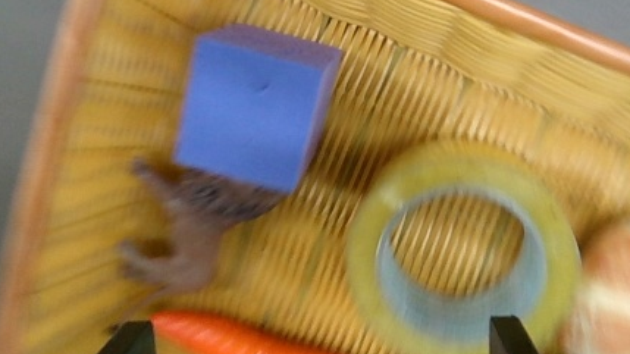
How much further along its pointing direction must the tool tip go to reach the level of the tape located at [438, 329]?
~12.4 cm

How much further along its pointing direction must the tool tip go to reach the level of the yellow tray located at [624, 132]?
~13.0 cm

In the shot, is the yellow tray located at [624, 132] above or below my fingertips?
Above

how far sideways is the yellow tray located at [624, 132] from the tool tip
14.7 cm to the right

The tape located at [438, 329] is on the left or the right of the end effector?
Right

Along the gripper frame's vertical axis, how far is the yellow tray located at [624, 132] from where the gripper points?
3.8 cm up

